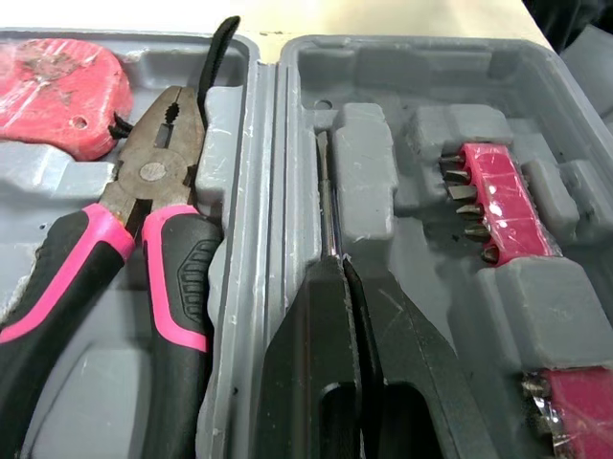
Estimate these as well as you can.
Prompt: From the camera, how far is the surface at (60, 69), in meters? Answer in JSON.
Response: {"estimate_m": 0.139}

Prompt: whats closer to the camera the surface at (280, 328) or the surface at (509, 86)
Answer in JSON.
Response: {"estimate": "surface at (280, 328)"}

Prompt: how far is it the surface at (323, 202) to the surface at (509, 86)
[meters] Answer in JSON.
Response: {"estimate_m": 0.109}

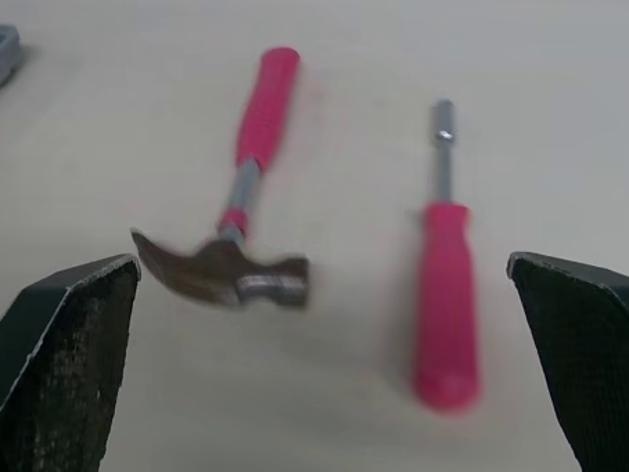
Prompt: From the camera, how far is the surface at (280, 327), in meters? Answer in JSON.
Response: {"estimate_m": 0.199}

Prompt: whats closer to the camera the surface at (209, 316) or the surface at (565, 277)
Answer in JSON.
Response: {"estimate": "surface at (565, 277)"}

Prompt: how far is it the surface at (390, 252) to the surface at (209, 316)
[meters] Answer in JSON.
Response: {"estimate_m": 0.078}

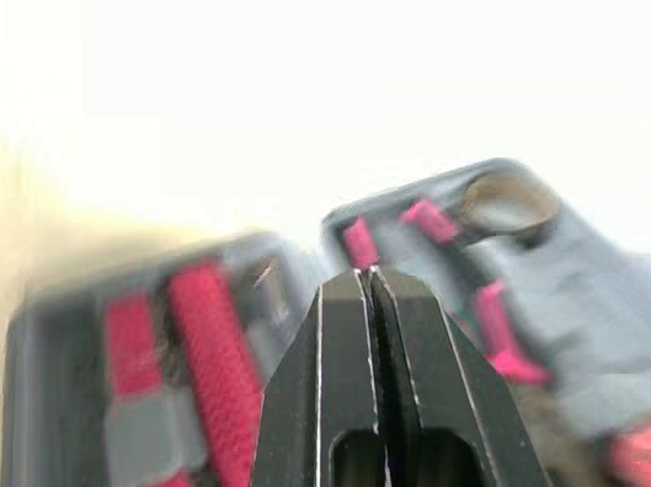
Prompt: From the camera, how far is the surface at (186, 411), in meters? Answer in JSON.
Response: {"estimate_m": 0.161}

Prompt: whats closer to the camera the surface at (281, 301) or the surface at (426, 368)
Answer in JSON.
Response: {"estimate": "surface at (426, 368)"}

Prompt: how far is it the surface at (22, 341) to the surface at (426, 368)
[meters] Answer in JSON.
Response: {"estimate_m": 0.169}

